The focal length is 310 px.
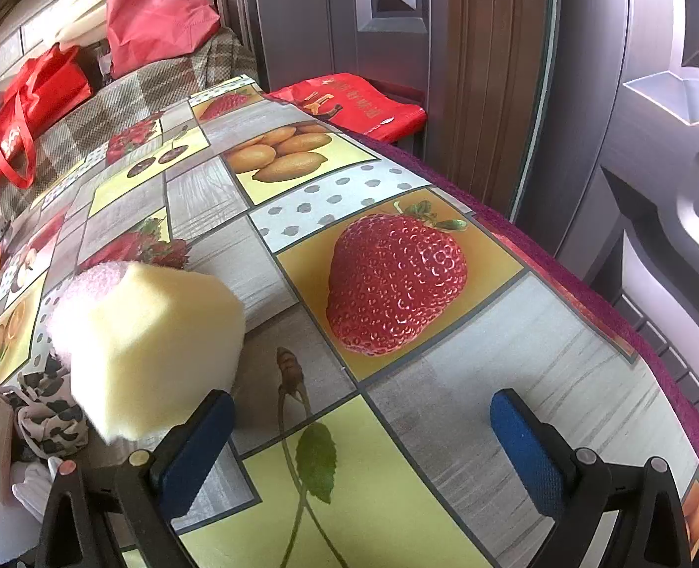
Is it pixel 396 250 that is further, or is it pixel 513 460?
pixel 396 250

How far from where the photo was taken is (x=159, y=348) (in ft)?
0.243

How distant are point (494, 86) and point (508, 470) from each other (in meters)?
0.321

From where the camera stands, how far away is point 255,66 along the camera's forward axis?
54.5cm

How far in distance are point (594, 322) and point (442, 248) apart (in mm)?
88

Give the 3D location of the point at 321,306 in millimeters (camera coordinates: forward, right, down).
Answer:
(137, -13, 10)

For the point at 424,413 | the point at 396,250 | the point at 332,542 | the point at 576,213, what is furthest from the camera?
the point at 576,213

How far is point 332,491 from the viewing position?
0.089 m

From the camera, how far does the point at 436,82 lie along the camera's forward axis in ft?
1.394

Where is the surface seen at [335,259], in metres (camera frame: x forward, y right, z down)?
(0.152, -0.007, -0.012)

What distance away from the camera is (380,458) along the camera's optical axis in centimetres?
9.5

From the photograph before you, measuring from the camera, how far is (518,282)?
0.131m

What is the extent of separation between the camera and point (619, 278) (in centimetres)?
30.7

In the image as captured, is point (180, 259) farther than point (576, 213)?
No

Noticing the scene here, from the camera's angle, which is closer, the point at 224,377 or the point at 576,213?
the point at 224,377

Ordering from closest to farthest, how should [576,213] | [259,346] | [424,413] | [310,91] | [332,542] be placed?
[332,542], [424,413], [259,346], [576,213], [310,91]

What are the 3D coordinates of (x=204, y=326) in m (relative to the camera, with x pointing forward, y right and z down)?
(0.090, -0.047, 0.013)

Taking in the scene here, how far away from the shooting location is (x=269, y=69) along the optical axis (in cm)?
57.1

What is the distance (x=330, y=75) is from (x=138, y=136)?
46.2 cm

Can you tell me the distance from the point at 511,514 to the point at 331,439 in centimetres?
7.4

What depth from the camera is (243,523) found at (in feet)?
0.266

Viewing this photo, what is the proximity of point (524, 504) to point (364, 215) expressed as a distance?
0.161 m

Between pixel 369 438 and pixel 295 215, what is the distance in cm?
13.0
